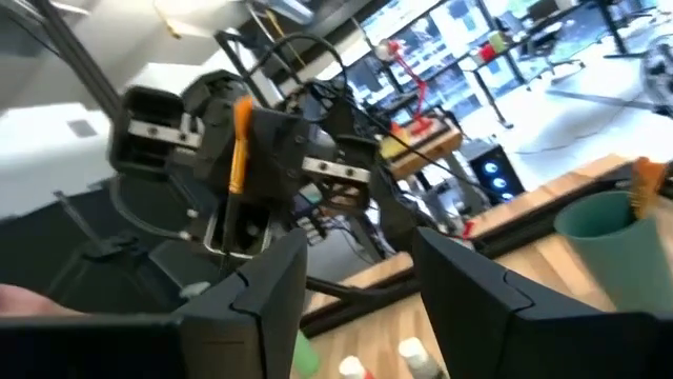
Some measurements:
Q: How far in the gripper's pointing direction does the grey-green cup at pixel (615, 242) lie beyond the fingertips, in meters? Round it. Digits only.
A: 0.20
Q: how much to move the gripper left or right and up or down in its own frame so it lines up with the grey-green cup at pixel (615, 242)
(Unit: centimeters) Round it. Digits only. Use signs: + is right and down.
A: 27, 12
